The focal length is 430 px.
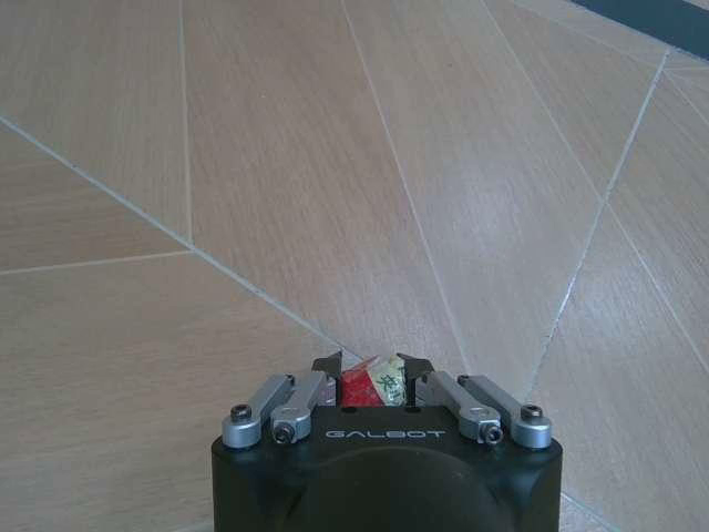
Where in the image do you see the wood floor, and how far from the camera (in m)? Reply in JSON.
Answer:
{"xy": [334, 166], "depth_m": 0.282}

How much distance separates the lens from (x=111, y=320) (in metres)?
0.217

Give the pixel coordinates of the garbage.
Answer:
[376, 388]

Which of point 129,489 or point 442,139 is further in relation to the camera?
point 442,139

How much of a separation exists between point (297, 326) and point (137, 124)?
17.4 cm

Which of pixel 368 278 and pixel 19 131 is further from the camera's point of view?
pixel 19 131

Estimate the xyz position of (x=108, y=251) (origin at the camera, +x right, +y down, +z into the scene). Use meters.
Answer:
(-0.132, -0.010, 0.235)

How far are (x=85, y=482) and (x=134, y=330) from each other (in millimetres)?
69

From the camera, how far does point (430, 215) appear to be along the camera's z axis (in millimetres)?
274

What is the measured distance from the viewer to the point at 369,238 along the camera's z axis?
0.259 metres

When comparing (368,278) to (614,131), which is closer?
(368,278)

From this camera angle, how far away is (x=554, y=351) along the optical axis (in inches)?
9.49

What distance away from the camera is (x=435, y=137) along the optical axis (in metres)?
0.308

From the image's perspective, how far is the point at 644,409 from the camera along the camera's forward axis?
23.2cm

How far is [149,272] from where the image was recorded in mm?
232

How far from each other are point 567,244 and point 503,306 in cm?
7.0

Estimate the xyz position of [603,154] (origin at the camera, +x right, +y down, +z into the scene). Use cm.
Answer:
(19.1, -8.7, 32.4)

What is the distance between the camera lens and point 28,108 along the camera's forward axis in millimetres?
275

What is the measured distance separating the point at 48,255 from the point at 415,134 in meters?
0.239
